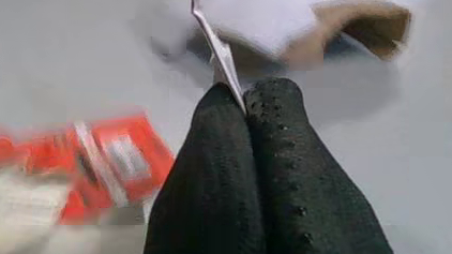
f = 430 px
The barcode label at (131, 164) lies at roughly 249 mm from the camera.
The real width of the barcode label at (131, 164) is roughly 18 mm.
